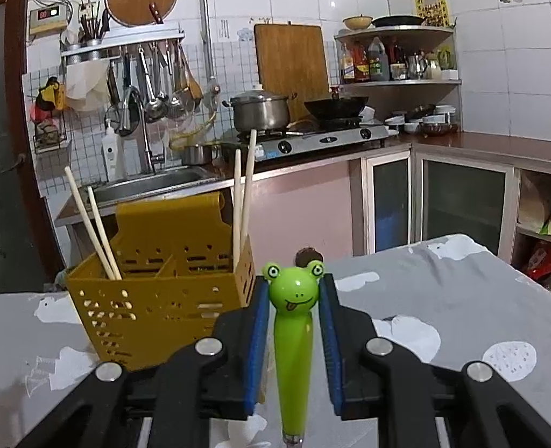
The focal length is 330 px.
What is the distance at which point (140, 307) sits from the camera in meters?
0.233

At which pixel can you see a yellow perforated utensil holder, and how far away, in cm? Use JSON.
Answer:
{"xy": [162, 291], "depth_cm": 22.6}

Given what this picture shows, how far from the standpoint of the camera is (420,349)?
28.1 centimetres

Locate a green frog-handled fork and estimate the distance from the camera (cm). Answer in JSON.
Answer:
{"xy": [292, 361], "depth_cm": 11.8}

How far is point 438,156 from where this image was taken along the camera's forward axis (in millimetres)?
1340

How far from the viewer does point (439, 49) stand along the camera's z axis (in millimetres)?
1629

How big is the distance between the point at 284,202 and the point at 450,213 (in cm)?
78.0

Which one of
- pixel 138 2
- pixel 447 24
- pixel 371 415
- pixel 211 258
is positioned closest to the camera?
pixel 371 415

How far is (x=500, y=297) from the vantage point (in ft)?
1.046

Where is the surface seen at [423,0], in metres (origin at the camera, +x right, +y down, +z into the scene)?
(0.942, -1.415, 1.613)

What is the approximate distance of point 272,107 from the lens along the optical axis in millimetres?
1290

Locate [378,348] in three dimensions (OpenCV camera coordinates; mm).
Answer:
(24, 31, 74)

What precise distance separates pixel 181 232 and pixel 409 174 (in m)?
1.437

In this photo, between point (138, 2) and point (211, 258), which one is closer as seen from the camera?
point (211, 258)

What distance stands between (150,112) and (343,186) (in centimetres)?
91.5

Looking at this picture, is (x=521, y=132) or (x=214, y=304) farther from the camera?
(x=521, y=132)

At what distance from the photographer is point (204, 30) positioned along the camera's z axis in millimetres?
1424

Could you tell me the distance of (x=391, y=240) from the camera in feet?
5.173

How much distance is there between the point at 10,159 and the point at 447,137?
7.210 ft
